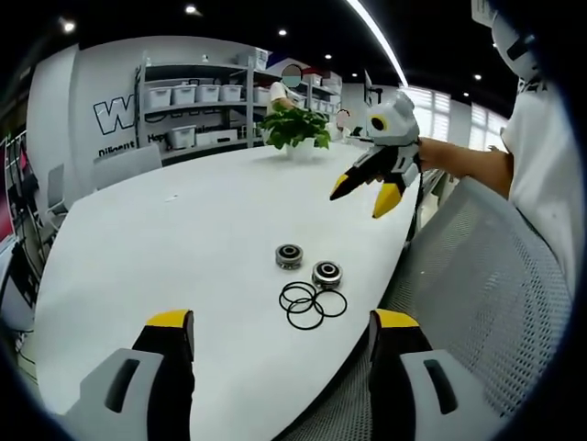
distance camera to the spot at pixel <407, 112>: 205 millimetres
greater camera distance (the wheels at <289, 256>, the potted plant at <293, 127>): the potted plant
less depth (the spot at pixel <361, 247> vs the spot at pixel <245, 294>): the spot at pixel <245, 294>
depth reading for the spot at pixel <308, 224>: 400 millimetres
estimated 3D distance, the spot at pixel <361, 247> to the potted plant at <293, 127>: 719 millimetres
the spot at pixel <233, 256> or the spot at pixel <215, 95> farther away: the spot at pixel <215, 95>
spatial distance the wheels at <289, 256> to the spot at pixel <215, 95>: 2440 millimetres
